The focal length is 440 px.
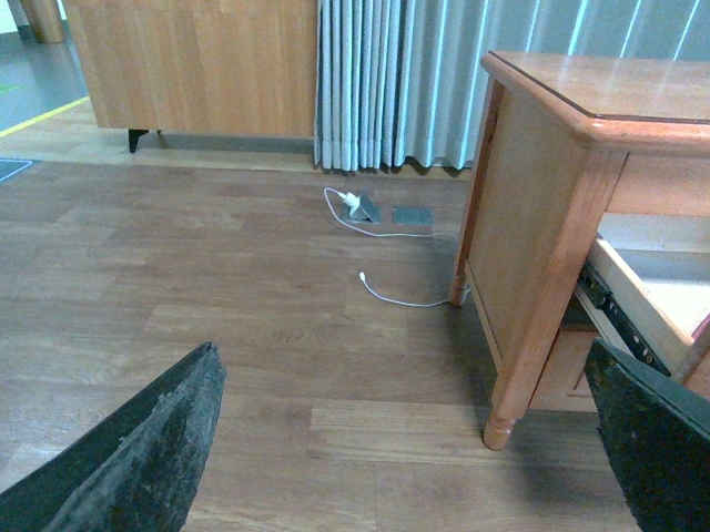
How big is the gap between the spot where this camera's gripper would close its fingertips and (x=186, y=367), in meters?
0.045

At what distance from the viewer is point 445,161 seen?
176.9cm

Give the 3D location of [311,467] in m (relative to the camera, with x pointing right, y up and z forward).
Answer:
(-0.065, -0.295, 0.665)

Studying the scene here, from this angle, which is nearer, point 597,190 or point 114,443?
point 114,443

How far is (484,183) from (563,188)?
0.361m

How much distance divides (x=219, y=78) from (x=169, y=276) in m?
0.881

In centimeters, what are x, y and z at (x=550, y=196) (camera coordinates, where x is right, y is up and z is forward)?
(21.3, 8.2, 47.9)

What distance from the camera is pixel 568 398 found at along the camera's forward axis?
60.7 centimetres

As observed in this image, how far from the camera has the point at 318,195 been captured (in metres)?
1.521

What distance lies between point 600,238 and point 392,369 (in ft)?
1.546

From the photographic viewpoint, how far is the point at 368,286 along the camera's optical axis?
3.517 feet

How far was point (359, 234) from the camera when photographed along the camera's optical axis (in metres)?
1.296

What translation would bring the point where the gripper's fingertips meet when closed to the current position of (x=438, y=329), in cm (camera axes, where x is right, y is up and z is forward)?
(17.0, -10.2, 84.2)

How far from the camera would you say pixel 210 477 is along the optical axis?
0.647 meters

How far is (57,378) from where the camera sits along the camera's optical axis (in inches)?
31.58

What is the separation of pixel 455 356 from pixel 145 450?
849mm

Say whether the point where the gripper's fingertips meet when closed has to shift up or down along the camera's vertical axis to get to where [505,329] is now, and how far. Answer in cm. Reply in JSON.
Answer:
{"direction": "down", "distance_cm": 6.3}

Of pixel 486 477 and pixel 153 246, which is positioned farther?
pixel 153 246

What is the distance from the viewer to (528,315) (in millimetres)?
534

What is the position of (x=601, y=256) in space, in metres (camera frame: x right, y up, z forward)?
(0.260, 0.016, 0.463)

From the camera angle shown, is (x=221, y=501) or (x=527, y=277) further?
(x=221, y=501)

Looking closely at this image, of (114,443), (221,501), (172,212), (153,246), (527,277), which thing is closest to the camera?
(114,443)

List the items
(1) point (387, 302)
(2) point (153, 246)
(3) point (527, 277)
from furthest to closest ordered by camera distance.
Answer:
1. (2) point (153, 246)
2. (1) point (387, 302)
3. (3) point (527, 277)

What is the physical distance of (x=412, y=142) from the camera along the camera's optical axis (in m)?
1.710

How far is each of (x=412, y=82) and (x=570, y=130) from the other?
1281 millimetres

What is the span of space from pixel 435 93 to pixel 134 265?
1155 millimetres

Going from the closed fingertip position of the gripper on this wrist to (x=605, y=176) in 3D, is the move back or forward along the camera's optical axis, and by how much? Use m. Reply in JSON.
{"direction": "forward", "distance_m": 0.315}
